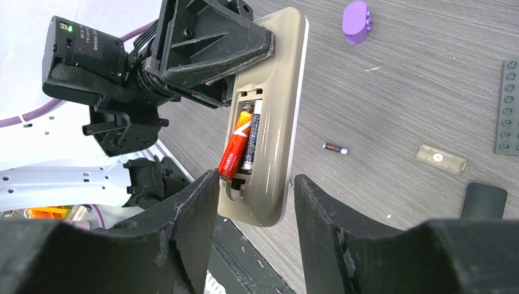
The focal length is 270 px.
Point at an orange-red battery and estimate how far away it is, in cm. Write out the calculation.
Location: (234, 154)
Edges: (224, 178), (251, 105)
Apparent size = sqrt((251 - 224)^2 + (178 - 105)^2) = 78 px
Real size ≈ 4.7 cm
Distance = focal length * real size / apparent size = 270 * 4.7 / 78 = 16.3 cm
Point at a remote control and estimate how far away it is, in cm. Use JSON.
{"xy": [270, 122], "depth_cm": 15.1}
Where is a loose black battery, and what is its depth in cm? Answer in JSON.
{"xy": [336, 149], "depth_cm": 43.7}
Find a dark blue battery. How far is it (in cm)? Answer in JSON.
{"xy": [251, 144], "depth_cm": 15.6}
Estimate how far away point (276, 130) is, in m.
0.148
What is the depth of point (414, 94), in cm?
40.5
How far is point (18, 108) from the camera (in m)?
0.558
